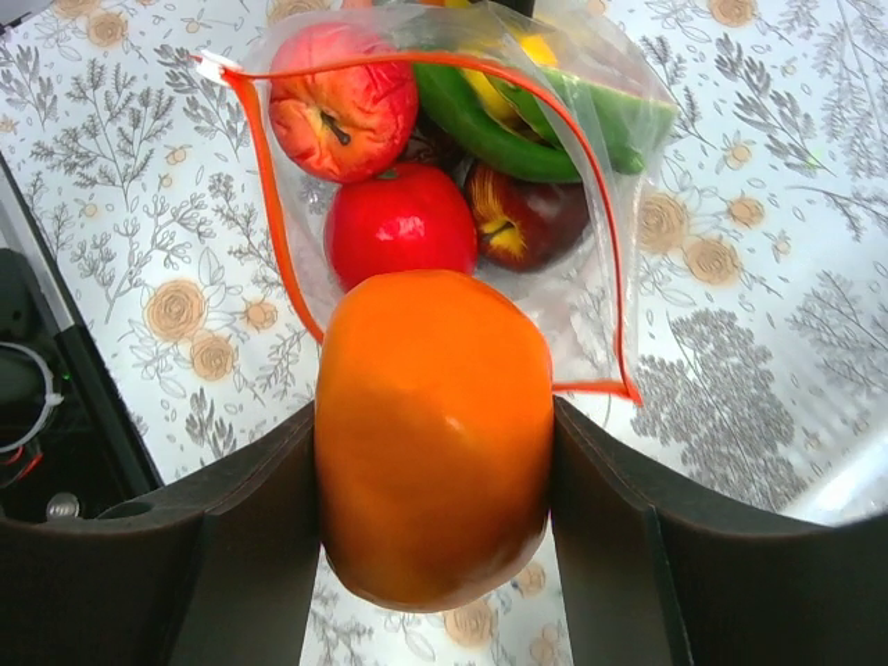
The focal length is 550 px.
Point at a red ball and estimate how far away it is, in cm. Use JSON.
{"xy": [400, 222], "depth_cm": 24.7}
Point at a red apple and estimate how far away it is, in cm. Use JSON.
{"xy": [343, 101], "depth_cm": 22.0}
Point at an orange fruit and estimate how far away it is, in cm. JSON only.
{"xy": [432, 472], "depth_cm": 10.7}
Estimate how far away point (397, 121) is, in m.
0.23
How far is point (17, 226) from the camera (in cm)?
36.7
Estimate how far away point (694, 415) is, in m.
0.31
